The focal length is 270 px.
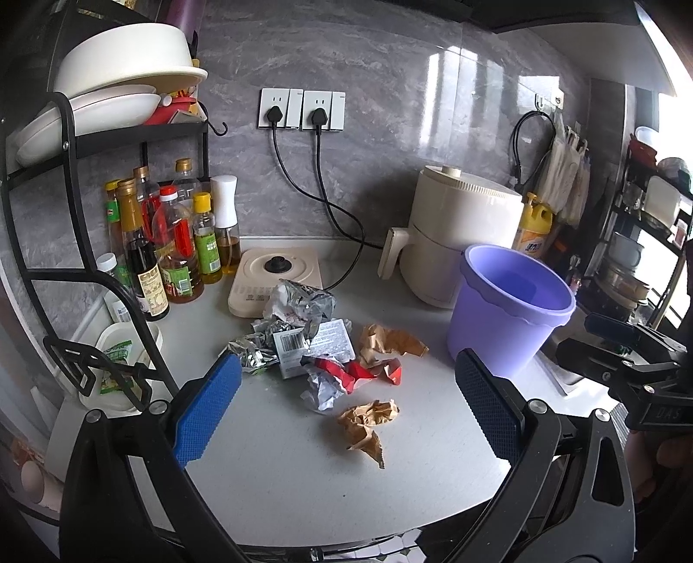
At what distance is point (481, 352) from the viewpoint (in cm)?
33.4

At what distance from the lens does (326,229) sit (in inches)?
24.44

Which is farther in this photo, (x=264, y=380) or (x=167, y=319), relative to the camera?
(x=167, y=319)

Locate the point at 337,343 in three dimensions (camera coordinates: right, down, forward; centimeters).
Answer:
(-1.2, 9.2, 36.7)

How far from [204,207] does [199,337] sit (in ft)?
0.768

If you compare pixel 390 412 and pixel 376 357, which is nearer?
pixel 390 412

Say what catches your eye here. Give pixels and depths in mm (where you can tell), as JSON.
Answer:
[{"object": "cream appliance", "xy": [463, 234], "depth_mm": 425}, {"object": "black dish rack", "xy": [108, 130]}, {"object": "cream hotplate", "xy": [276, 272]}, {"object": "white labelled packet", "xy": [314, 346], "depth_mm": 353}, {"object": "empty purple bucket", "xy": [506, 312], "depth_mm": 274}]

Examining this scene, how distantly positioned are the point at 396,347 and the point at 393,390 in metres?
0.074

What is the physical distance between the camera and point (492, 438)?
2.76 inches

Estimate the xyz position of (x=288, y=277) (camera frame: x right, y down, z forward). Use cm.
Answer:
(-11.2, -0.1, 50.9)

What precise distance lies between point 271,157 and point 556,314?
573 mm

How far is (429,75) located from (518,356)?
0.588 metres

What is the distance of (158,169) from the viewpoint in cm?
44.9

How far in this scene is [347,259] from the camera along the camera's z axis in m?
0.649

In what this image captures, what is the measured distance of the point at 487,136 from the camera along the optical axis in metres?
0.546

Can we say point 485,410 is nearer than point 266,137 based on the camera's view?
Yes

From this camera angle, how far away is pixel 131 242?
31.7 centimetres

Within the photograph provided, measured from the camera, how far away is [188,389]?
7.5 cm
